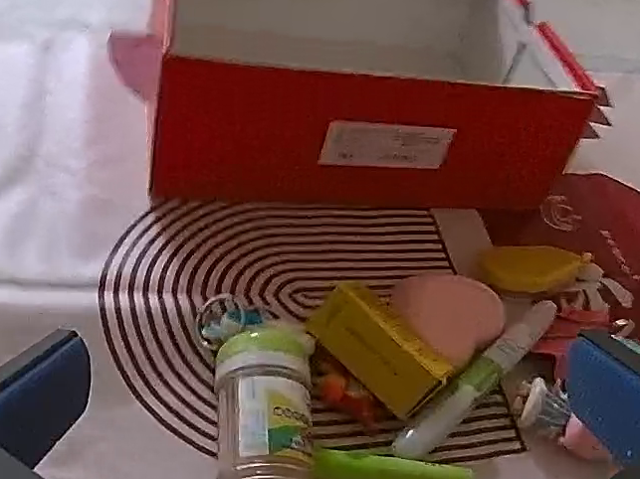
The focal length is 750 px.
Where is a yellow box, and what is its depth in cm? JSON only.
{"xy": [378, 349], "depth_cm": 36.1}
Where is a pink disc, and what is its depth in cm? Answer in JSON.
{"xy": [450, 307], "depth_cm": 40.4}
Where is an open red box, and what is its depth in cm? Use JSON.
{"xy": [373, 83], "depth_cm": 42.0}
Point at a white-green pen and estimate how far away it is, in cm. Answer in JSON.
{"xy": [478, 377], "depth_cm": 37.6}
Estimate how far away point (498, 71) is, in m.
0.595
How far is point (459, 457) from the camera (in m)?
0.360
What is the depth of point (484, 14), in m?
0.619
